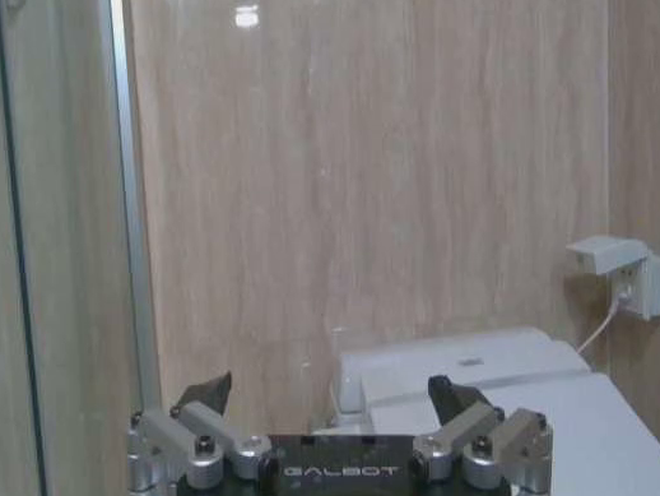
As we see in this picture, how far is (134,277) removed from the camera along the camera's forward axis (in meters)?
0.826

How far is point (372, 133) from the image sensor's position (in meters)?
0.908

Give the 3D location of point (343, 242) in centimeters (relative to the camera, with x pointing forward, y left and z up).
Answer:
(91.0, -2.8, 0.8)

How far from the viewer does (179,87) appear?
857mm

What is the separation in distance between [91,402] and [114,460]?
4.40 inches

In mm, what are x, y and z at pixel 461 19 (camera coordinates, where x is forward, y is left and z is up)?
(930, -291, 379)

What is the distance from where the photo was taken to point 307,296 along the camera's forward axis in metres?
0.903

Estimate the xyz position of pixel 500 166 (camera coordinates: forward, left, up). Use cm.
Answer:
(95.3, -38.5, 13.9)

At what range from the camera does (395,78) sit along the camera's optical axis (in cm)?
91.1

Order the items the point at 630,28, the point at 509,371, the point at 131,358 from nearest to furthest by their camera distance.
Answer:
the point at 509,371 → the point at 131,358 → the point at 630,28

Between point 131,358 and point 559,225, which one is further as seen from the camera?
point 559,225

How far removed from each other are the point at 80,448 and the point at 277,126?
572 millimetres

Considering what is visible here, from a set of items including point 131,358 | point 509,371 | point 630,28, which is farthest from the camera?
point 630,28

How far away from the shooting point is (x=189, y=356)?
2.862 feet

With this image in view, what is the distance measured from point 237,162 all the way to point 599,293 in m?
0.862

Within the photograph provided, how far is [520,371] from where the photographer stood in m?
0.681

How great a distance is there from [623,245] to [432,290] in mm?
384

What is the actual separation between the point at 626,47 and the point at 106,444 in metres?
1.228

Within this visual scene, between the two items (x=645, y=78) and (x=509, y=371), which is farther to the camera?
(x=645, y=78)

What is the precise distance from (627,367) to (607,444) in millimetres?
526

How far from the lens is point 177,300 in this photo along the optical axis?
0.865 meters

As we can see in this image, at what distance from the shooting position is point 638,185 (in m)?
0.915

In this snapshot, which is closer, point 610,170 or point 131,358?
point 131,358
